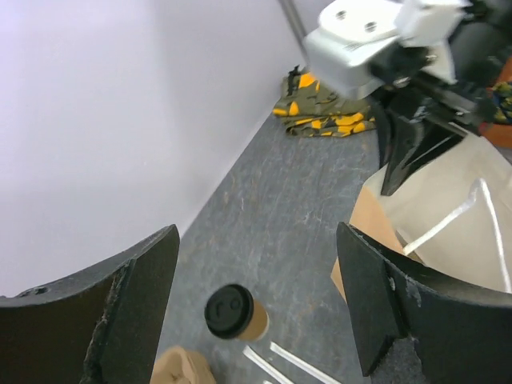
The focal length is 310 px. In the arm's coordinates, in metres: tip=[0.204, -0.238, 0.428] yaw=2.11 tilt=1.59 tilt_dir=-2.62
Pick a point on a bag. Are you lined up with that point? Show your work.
Bag: at (461, 163)
Going straight down, the gripper lands at: (408, 380)
Gap right in the picture ≈ 0.123 m
Gap up in the picture ≈ 0.108 m
Picture right, in the arm's axes = (cos(yaw), sin(yaw)) = (cos(2.11), sin(2.11)) = (-0.513, 0.858)
Picture up, in the arm's axes = (-sin(yaw), cos(yaw)) = (-0.858, -0.513)
Move = gap right · picture right + gap up · picture up = 0.123 · (-0.513, 0.858) + 0.108 · (-0.858, -0.513) = (-0.156, 0.050) m
New position = tip + move = (0.204, -0.238) + (-0.156, 0.050) = (0.048, -0.188) m
Length of the move = √((-0.156)² + 0.050²) = 0.164 m
Lined up (within 0.02 m)? 0.164 ≥ 0.02, so no
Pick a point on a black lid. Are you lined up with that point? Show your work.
Black lid: at (230, 307)
Going straight down, the gripper lands at: (408, 380)
Gap right in the picture ≈ -0.225 m
Gap up in the picture ≈ 0.108 m
Picture right, in the arm's axes = (cos(yaw), sin(yaw)) = (cos(2.11), sin(2.11)) = (-0.513, 0.858)
Picture up, in the arm's axes = (-sin(yaw), cos(yaw)) = (-0.858, -0.513)
Move = gap right · picture right + gap up · picture up = -0.225 · (-0.513, 0.858) + 0.108 · (-0.858, -0.513) = (0.023, -0.248) m
New position = tip + move = (0.204, -0.238) + (0.023, -0.248) = (0.227, -0.486) m
Length of the move = √(0.023² + (-0.248)²) = 0.249 m
Lined up (within 0.02 m)? 0.249 ≥ 0.02, so no
